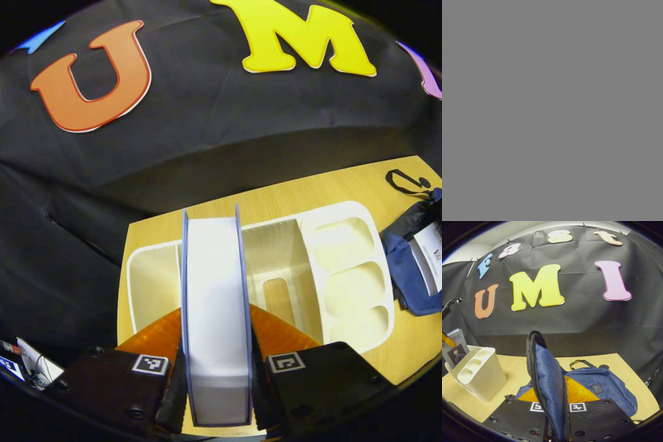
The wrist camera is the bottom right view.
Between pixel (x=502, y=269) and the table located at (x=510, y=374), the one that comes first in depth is the table located at (x=510, y=374).
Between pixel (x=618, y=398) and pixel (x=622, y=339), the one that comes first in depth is pixel (x=618, y=398).
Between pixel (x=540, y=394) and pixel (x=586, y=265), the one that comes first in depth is pixel (x=540, y=394).
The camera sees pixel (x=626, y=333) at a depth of 46.9 centimeters.
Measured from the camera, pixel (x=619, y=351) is 53.1 centimeters away.
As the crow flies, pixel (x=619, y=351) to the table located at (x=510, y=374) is 68.8 centimeters.
